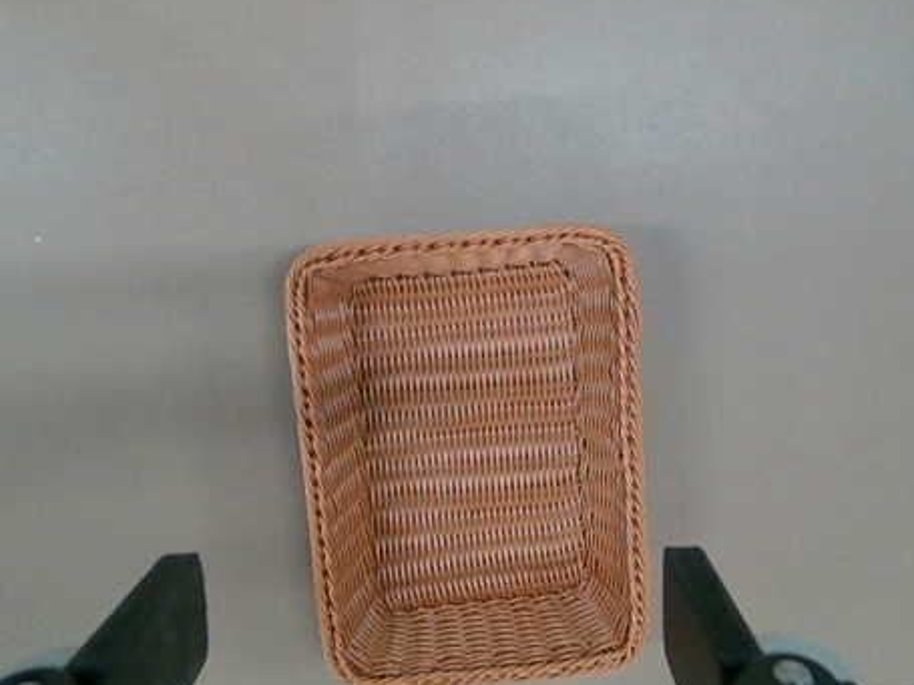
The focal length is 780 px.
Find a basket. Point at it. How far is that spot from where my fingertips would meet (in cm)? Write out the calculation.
Where the fingertips would meet: pixel (435, 563), depth ~ 16.4 cm
Basket: pixel (467, 362), depth ~ 60.4 cm
Forward = object depth - fingertip depth = 60.4 - 16.4 = 44.0 cm
Right of the fingertips ~ -0.5 cm
Down from the fingertips ~ 0.4 cm
Distance = sqrt(forward**2 + right**2 + down**2) = sqrt(44.0**2 + (-0.5)**2 + 0.4**2) = 44.0 cm
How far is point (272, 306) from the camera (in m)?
0.600
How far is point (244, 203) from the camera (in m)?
0.590
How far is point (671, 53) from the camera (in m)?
0.581
